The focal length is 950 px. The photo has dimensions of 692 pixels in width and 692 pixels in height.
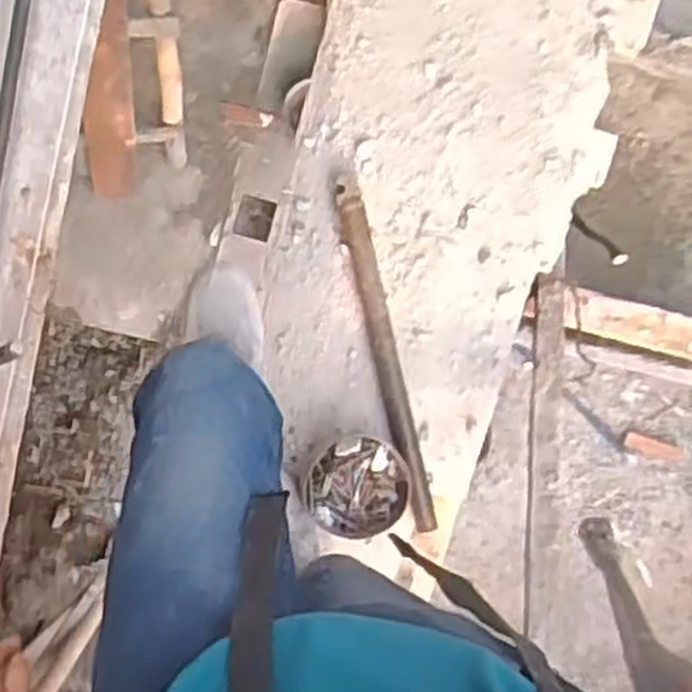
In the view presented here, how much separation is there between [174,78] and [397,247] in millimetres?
1761

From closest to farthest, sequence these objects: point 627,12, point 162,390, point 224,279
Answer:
point 162,390 < point 224,279 < point 627,12

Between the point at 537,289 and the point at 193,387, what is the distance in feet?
2.410

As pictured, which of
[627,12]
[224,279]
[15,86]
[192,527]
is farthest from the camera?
[627,12]

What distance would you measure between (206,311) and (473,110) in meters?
0.429

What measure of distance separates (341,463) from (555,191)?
1.422 feet

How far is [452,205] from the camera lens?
1253 mm

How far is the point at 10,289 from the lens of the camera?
51.5 cm

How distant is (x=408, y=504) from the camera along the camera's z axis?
125.4 centimetres

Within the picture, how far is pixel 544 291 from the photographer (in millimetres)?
1288

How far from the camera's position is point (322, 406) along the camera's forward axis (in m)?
1.253

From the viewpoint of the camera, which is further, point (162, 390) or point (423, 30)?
point (423, 30)

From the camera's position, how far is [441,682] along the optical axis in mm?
498

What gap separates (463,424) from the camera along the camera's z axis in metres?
1.272

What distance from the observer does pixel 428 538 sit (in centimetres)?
128.5

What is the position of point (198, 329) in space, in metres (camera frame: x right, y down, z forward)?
(-0.177, -0.019, 1.122)

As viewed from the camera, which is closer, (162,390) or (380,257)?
(162,390)

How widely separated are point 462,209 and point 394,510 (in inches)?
15.53

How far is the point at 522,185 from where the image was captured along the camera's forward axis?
125.0 centimetres

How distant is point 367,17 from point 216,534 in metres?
0.856

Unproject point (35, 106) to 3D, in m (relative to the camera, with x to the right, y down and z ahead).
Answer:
(-0.170, -0.131, 0.513)

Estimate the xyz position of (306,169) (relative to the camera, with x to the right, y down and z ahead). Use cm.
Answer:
(-5.4, -22.5, 124.8)
